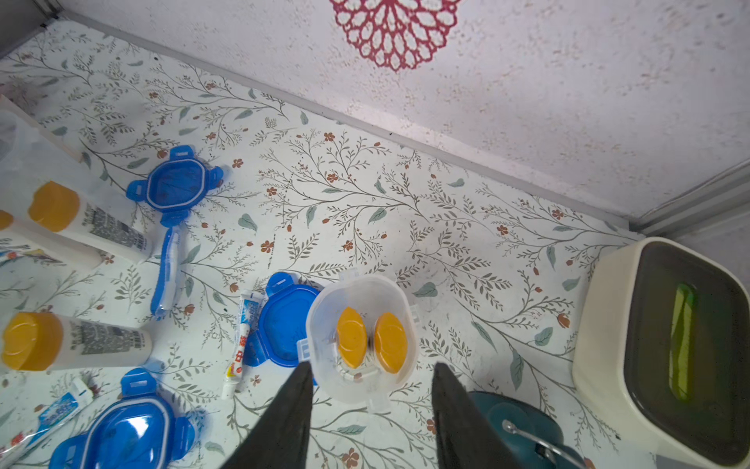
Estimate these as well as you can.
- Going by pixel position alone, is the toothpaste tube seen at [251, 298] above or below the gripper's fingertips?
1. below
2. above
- 2
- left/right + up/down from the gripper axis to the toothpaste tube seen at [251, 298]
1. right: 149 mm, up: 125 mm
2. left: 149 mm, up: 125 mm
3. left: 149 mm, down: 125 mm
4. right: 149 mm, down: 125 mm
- 3
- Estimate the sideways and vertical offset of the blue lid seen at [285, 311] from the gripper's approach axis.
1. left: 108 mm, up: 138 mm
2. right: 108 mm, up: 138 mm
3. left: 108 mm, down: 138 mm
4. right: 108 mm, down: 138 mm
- 3
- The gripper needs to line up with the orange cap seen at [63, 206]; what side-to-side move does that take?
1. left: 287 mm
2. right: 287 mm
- 1
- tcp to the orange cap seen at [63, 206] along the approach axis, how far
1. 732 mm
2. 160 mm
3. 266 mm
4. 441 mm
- 2
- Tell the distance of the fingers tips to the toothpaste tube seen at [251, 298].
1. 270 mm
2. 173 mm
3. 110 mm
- 1
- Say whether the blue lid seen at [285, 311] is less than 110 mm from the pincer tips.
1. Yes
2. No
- 2
